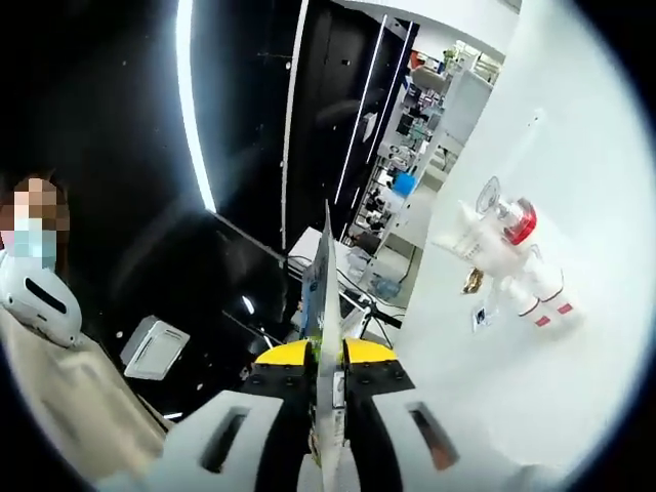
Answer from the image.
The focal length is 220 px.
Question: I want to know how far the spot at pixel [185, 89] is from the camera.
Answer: 104.9cm.

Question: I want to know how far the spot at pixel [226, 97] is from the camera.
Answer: 168.0cm.

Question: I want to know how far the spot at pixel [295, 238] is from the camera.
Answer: 508.2cm.

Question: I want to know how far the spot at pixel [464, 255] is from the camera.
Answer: 18.7cm.

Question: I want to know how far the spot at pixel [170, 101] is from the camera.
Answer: 117.7cm.

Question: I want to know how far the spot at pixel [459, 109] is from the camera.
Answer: 81.6cm.

